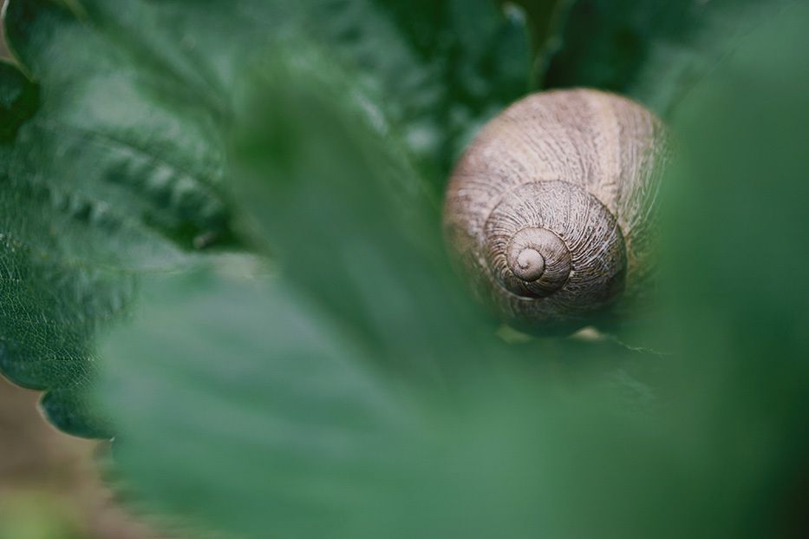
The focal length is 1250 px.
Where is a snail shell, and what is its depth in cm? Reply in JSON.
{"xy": [558, 207], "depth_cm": 14.0}
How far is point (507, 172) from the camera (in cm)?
14.7
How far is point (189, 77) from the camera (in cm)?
16.8
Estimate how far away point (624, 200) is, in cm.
14.0
